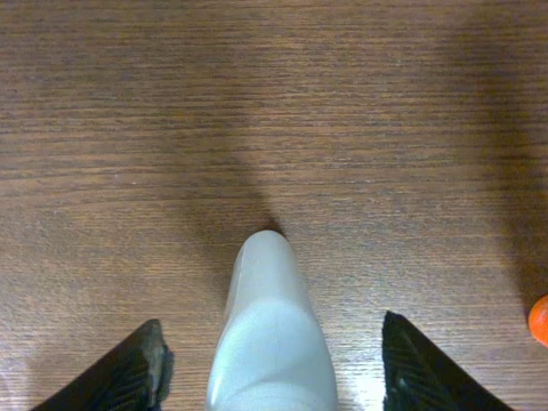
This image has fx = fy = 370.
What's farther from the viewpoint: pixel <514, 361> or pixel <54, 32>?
Pixel <514, 361>
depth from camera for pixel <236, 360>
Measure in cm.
8cm
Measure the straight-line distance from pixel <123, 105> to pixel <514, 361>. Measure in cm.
23cm
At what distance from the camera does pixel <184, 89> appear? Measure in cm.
16cm
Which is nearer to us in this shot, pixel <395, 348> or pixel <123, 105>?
Pixel <395, 348>
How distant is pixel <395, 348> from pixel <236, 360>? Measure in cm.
4cm
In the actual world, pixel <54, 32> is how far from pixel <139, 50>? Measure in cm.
4cm
